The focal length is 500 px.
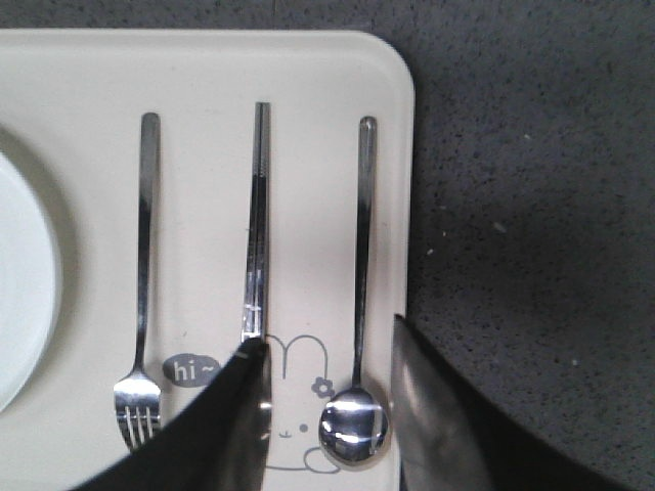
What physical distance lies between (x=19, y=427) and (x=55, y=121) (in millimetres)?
168

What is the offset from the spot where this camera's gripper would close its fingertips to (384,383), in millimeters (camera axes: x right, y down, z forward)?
(28, 46, 147)

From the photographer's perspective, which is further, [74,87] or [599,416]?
[74,87]

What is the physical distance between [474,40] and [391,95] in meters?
0.053

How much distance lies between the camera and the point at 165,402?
0.272 metres

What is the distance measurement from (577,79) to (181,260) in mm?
229

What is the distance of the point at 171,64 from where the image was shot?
27.5cm

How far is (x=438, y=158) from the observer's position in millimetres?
268

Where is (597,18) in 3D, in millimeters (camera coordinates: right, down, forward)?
(142, -112, 264)

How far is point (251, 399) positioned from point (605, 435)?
0.241 m

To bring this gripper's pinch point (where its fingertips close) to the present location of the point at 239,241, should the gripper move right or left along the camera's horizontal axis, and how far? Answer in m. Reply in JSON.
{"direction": "left", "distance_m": 0.048}

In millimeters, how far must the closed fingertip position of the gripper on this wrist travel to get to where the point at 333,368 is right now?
155

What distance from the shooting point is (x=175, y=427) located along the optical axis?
0.078 meters

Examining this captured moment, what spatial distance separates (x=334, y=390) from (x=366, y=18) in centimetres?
19.8

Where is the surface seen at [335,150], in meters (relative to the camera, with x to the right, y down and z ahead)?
(0.006, -0.044, 0.270)

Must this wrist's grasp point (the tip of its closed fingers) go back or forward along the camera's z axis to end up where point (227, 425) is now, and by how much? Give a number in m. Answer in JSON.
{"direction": "back", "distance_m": 0.039}

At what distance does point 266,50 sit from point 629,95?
0.190m

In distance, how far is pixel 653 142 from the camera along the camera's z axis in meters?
0.260

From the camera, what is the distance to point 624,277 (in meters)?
0.258

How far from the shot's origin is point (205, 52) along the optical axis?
0.273 metres

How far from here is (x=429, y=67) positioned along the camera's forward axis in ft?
0.884

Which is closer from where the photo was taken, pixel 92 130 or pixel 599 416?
pixel 599 416

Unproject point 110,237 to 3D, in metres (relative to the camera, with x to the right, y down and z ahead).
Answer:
(-0.117, 0.002, 0.277)

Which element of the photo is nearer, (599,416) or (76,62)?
(599,416)

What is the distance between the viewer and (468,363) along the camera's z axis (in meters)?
0.263
